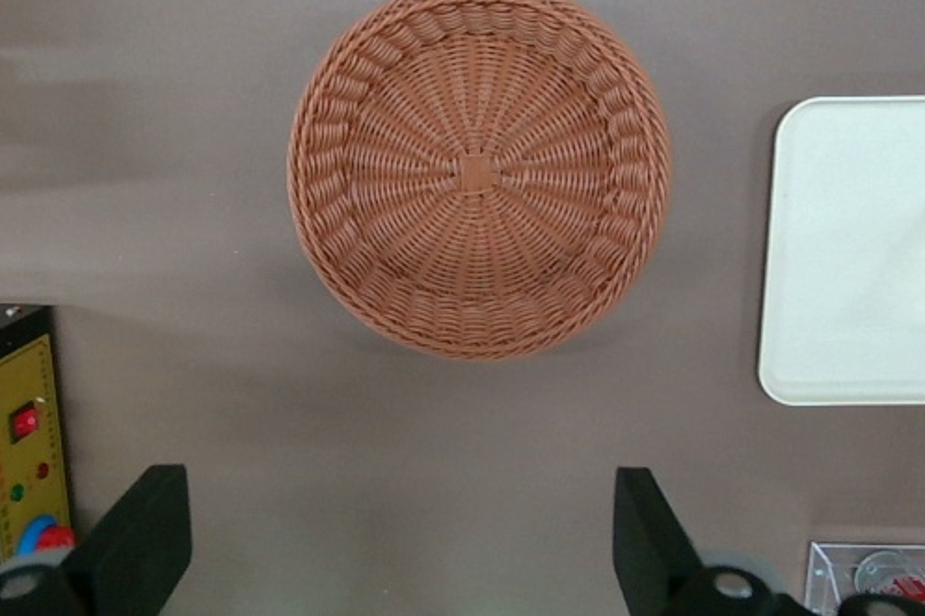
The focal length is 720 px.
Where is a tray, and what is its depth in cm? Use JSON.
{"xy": [847, 257], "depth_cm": 61.1}
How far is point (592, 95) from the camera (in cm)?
57.6
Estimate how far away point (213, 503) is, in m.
0.680
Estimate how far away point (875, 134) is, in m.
0.590
